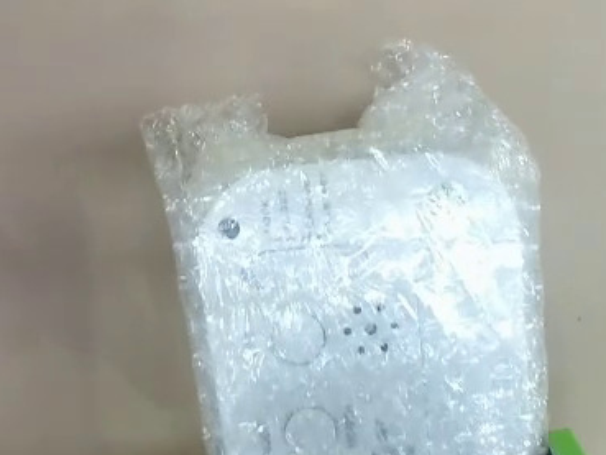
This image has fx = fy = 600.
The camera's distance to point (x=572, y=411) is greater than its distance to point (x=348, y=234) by 6 centimeters.
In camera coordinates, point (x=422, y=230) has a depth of 11 centimeters.
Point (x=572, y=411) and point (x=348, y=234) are 12 centimeters apart.
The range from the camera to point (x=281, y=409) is 11 centimeters.
